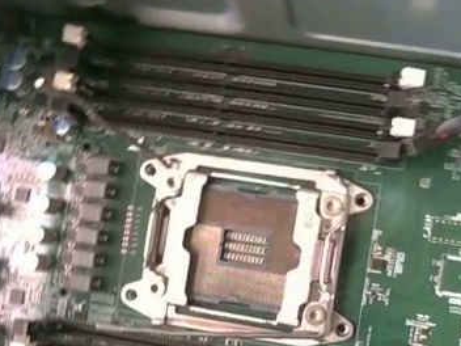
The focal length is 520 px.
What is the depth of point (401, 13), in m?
0.191
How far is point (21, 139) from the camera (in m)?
0.236
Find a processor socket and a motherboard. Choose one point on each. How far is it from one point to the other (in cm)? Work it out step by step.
Processor socket: at (245, 235), depth ≈ 22.4 cm
Motherboard: at (181, 233), depth ≈ 22.3 cm
Gap in the image plane ≈ 2.8 cm
Depth gap = 22.4 - 22.3 = 0.1 cm
Total distance = sqrt(gap in the image plane^2 + depth gap^2) = sqrt(2.8^2 + 0.1^2) = 2.8 cm
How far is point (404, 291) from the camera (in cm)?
22.0
